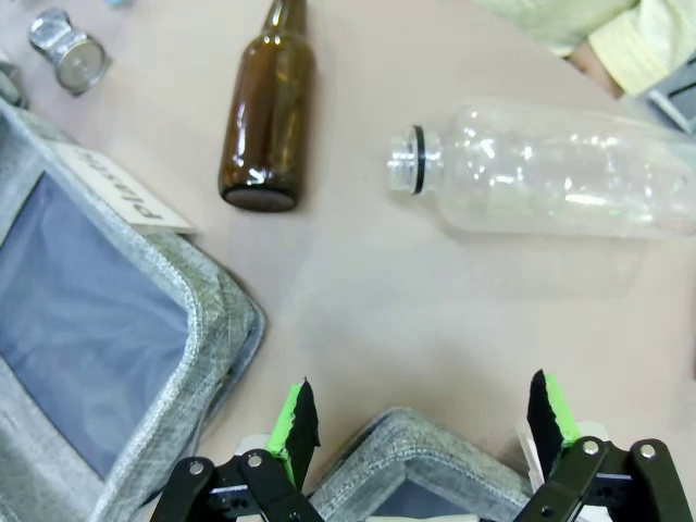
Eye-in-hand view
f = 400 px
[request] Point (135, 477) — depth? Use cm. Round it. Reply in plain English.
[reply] Point (135, 477) sits 17 cm from the camera.
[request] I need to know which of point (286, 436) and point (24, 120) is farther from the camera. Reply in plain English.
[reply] Of point (286, 436) and point (24, 120), the more remote from the camera is point (24, 120).
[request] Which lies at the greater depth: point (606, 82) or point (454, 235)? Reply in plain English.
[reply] Out of point (606, 82) and point (454, 235), the one further from the camera is point (606, 82).
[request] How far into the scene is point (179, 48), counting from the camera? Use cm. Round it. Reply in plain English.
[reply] Point (179, 48) lies at roughly 28 cm from the camera.
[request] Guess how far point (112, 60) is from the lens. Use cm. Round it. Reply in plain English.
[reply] Relative to the camera, point (112, 60) sits at a depth of 28 cm.
